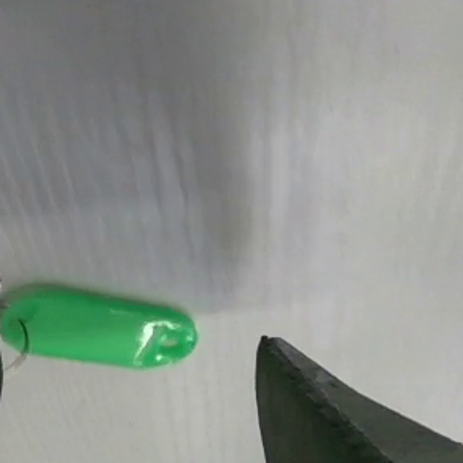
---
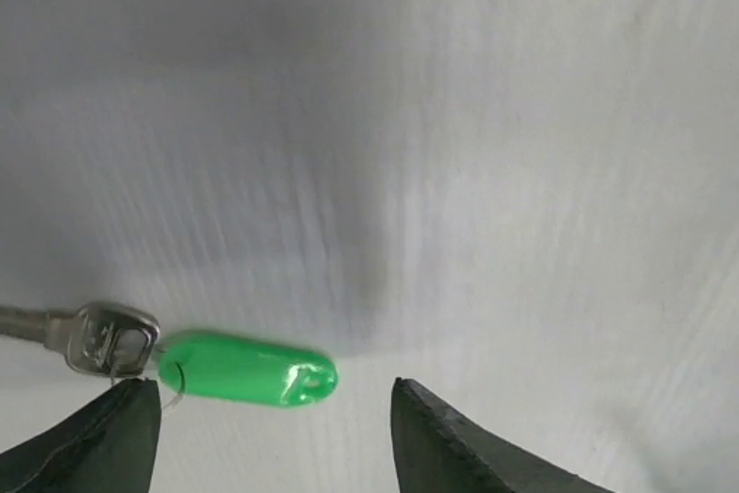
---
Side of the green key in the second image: left.
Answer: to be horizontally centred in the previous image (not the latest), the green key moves right.
